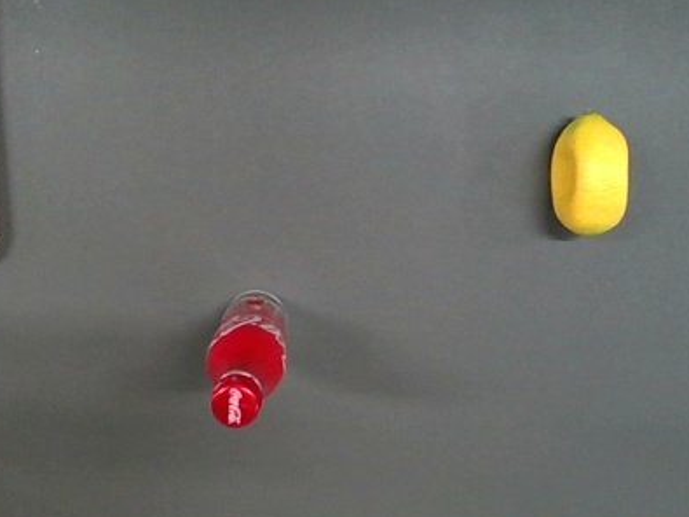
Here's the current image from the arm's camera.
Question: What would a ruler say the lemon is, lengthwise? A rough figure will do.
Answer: 0.09 m.

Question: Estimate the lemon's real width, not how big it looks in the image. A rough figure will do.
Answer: 0.05 m.

